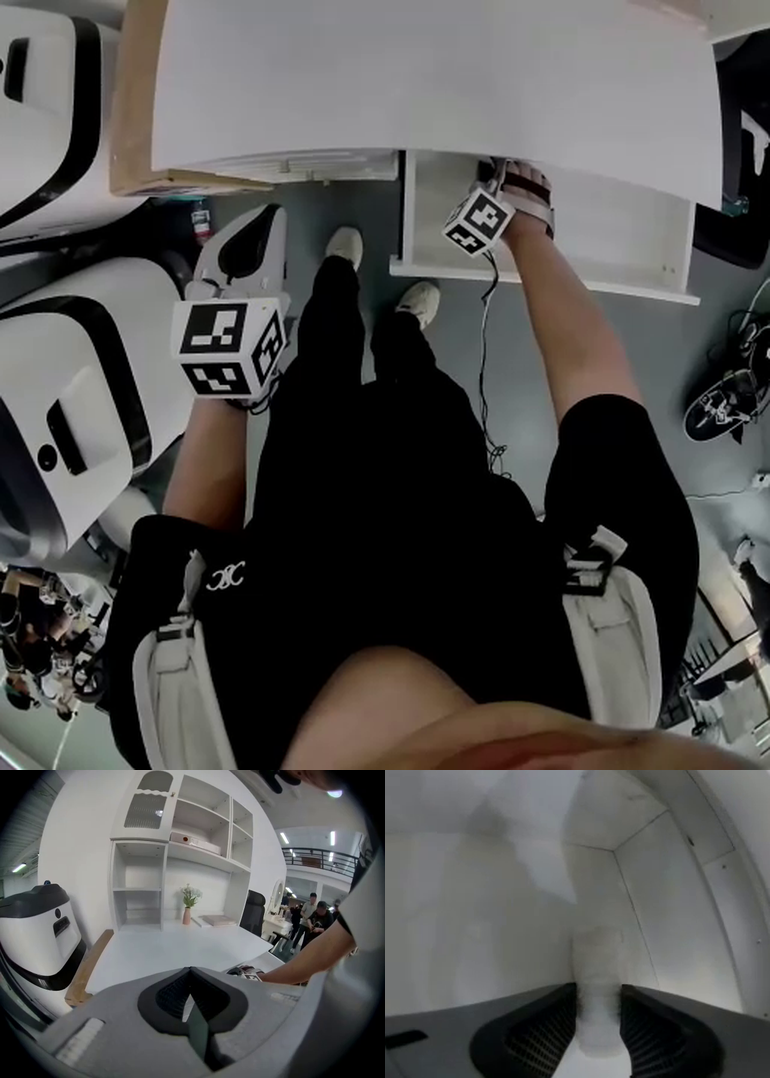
Q: What's the camera's distance to pixel (643, 903) (cm)? Just the number.
A: 17.0
Q: Which of these is closer to the viewer: pixel (612, 801) or pixel (532, 791)?
A: pixel (532, 791)
Q: Depth to pixel (614, 886), please. Report lengths in cm. Just the number.
A: 16.9
Q: How much further from the lens than pixel (555, 1004) is pixel (551, 838) (cm)? Just the number.
A: 4.3
